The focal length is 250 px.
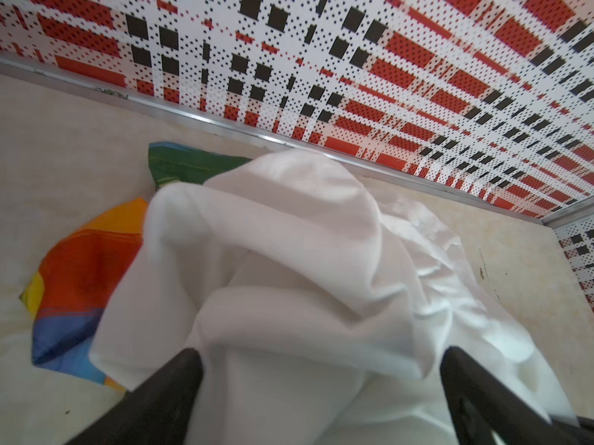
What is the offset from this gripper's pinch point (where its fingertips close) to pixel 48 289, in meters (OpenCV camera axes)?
(-0.186, -0.005, 0.104)

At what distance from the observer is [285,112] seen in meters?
0.398

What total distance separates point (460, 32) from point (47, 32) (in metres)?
0.475

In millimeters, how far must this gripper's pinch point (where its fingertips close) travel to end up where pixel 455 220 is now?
489

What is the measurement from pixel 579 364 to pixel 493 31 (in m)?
0.583

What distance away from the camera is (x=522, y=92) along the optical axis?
35.0cm

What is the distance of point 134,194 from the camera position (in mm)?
283

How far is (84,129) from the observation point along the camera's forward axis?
11.54 inches

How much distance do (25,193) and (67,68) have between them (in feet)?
0.596

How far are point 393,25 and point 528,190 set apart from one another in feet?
1.800

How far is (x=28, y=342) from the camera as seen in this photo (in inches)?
8.33

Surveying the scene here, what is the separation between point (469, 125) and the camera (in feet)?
1.349

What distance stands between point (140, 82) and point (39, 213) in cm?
20.0

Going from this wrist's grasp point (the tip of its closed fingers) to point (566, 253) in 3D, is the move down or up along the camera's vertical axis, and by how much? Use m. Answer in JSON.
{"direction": "down", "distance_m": 0.029}

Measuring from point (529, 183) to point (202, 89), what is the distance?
0.710 metres

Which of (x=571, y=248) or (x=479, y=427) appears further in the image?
(x=571, y=248)

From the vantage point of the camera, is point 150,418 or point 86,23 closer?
point 150,418

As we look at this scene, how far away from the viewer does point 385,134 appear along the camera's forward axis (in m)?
0.437

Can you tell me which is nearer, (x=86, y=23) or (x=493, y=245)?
(x=86, y=23)

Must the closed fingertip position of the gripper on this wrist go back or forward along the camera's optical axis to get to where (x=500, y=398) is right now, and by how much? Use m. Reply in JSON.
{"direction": "back", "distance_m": 0.032}

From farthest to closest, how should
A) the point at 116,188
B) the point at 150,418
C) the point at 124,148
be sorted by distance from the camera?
the point at 124,148 → the point at 116,188 → the point at 150,418

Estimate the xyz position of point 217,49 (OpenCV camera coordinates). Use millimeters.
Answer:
(-96, -200, 316)

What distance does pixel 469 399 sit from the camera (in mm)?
73

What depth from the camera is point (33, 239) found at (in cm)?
23.9

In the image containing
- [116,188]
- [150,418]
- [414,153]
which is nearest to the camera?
[150,418]

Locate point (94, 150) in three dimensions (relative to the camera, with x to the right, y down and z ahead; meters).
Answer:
(-0.215, -0.073, 0.288)

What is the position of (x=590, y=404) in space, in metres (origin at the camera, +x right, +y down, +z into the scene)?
(0.522, 0.304, 0.395)
